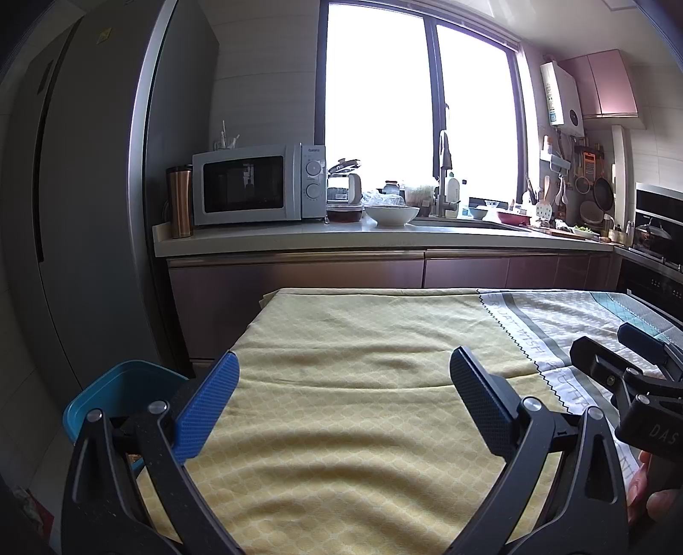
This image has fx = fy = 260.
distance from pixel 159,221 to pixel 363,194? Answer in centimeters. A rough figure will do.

Around 84 cm.

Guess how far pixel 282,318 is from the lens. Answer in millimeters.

Its depth is about 372 mm.

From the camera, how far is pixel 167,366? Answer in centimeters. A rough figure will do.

60 cm, roughly.

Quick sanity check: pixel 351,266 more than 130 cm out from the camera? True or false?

False

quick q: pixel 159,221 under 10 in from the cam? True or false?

False

